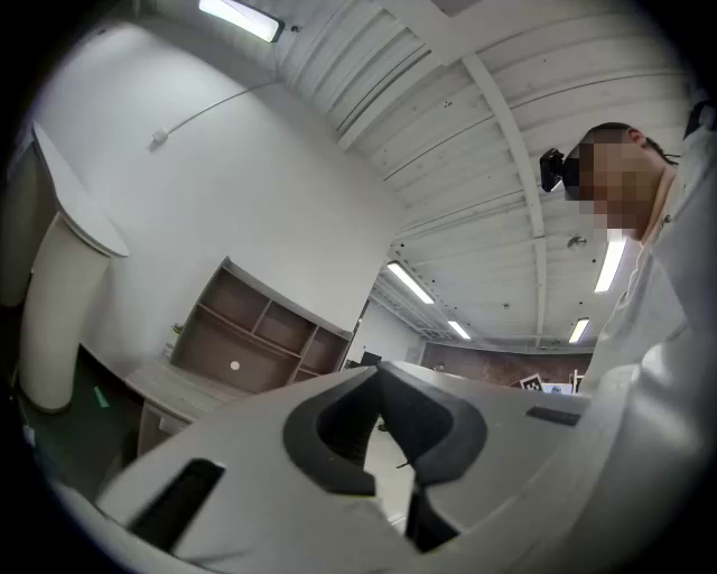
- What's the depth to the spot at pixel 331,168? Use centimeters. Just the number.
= 124.8
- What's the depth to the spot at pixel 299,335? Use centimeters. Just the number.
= 101.2
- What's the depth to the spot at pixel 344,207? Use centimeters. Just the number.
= 131.5
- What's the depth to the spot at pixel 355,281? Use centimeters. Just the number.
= 133.5
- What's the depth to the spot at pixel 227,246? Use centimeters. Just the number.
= 78.4
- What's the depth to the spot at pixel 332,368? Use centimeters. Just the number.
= 105.1
